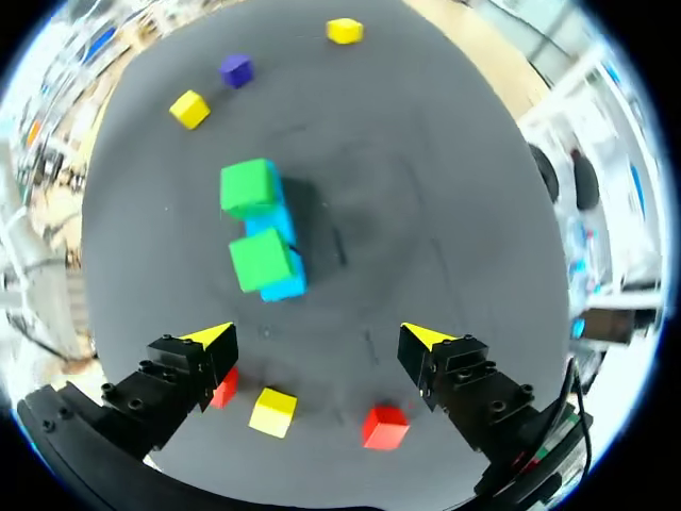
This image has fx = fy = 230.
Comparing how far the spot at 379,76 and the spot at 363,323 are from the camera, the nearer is the spot at 363,323.
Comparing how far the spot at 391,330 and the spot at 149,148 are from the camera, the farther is the spot at 149,148.
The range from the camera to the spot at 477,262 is 0.176 m.
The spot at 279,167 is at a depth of 0.191 m.
